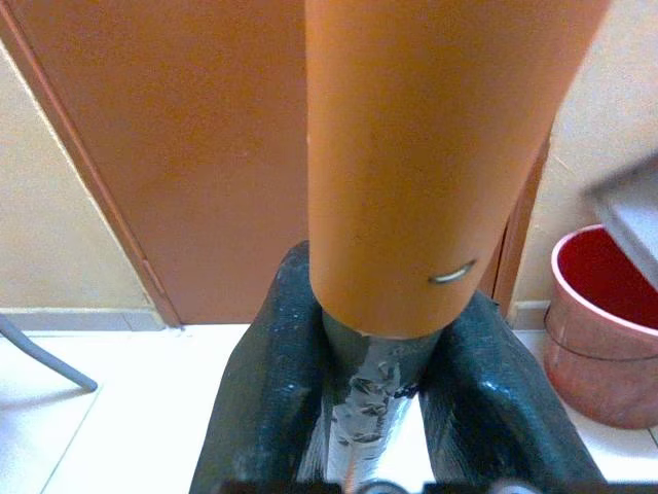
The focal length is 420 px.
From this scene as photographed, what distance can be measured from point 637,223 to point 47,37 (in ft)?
3.33

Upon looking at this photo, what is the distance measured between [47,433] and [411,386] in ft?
3.65

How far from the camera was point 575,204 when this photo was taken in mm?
762

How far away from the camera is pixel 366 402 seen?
0.08m

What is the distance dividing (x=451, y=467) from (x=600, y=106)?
751 mm

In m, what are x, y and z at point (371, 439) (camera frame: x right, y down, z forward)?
(0.008, 0.042, 0.091)

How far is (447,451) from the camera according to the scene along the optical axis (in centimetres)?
6.7

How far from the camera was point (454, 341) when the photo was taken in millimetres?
66

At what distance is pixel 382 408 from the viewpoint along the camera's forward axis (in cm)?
7.9

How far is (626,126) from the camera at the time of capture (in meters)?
0.67

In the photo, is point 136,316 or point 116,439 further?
point 136,316

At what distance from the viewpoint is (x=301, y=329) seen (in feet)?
0.21

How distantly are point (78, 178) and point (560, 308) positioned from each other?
0.94 meters

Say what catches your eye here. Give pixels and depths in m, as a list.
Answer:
- orange handle (431, 153): 0.047 m

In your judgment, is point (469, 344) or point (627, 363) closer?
point (469, 344)

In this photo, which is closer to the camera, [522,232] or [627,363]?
[627,363]

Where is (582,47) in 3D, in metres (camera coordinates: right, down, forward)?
(0.025, -0.020, 0.043)

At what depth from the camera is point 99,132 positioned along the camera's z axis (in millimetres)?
769
